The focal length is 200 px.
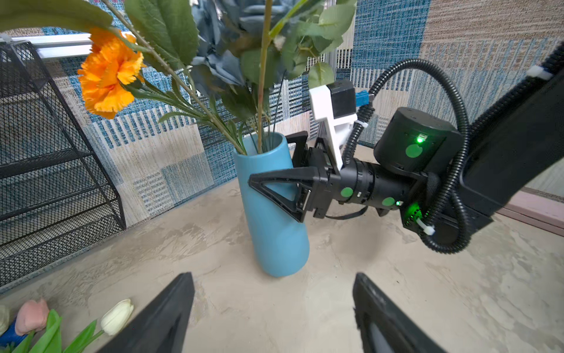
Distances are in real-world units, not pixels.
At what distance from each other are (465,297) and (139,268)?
58.4 cm

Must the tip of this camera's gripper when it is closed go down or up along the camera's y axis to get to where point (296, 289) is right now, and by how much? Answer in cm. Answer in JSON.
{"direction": "down", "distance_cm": 14.1}

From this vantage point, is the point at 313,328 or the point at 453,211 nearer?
the point at 453,211

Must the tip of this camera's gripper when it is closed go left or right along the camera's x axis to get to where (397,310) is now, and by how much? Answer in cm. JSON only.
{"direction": "right", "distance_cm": 4.6}

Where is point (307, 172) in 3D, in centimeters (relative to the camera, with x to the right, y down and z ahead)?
(4.3, 0.2, 23.1)

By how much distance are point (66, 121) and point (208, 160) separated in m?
0.316

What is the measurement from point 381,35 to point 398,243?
0.595 m

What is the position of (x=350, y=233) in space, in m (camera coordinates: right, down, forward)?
(0.172, 0.128, 0.428)

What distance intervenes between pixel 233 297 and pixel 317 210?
0.734 feet

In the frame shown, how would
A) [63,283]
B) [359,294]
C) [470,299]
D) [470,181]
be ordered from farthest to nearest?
[63,283] > [470,299] > [470,181] > [359,294]

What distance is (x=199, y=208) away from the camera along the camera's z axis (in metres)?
0.547

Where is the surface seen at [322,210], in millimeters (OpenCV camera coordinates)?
(63, 46, 242)

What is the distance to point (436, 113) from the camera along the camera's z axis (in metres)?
0.593

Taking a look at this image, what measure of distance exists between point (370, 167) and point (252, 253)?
281 mm

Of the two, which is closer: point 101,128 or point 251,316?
point 251,316

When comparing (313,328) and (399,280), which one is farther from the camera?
(399,280)

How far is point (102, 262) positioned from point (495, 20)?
1.008 m

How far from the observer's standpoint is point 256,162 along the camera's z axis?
0.835ft

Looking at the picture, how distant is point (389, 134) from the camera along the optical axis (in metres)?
0.232

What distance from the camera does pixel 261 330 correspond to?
0.299 m

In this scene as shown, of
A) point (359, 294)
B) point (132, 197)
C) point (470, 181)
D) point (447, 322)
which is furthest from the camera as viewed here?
point (132, 197)

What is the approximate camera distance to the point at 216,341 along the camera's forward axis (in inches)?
11.50

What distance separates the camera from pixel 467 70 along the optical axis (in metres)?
0.510

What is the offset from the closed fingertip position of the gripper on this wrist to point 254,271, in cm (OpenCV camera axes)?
(-3.1, 12.9, 28.4)

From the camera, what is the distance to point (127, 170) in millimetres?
492

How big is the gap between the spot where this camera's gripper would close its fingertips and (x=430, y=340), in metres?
0.060

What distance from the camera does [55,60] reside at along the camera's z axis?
359 millimetres
